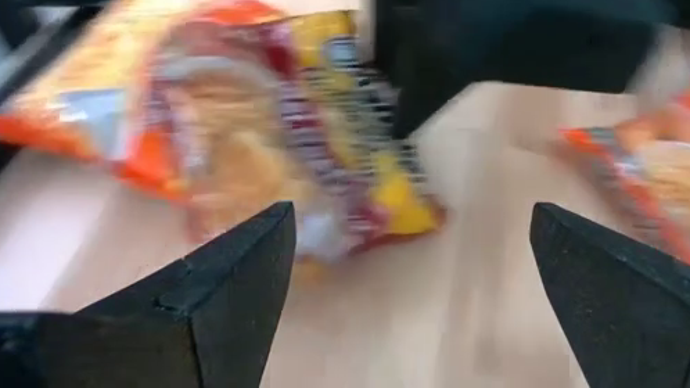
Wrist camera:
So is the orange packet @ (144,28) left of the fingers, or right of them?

Left.

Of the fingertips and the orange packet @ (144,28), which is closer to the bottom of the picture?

The fingertips.

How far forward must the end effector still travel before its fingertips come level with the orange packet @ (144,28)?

5.0 inches.

